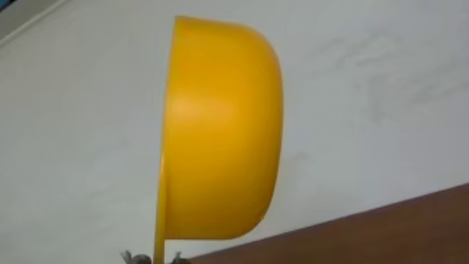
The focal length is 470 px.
1. Report the longest visible dimension of the small yellow scoop. Tell me briefly.
The estimated length of the small yellow scoop is 51 millimetres.
2. Teleop here, how wide is the small yellow scoop so I can set the jaws? Tell me briefly.
The span of the small yellow scoop from edge to edge is 27 millimetres.
3. How far back from the lens is the small yellow scoop? Tell me briefly.
The small yellow scoop appears at a camera distance of 101 millimetres.
